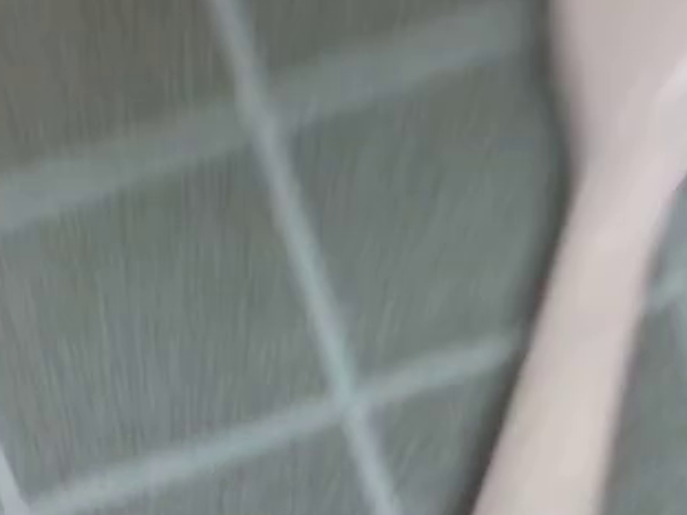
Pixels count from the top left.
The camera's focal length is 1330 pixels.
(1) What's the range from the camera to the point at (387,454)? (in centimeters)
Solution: 18.7cm
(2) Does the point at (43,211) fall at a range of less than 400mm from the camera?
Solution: yes
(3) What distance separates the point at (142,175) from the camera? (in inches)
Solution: 7.0in
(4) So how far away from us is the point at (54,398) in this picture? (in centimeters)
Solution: 18.2cm
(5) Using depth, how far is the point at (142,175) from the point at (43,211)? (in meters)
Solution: 0.014m
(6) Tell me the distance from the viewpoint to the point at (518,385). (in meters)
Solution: 0.186m
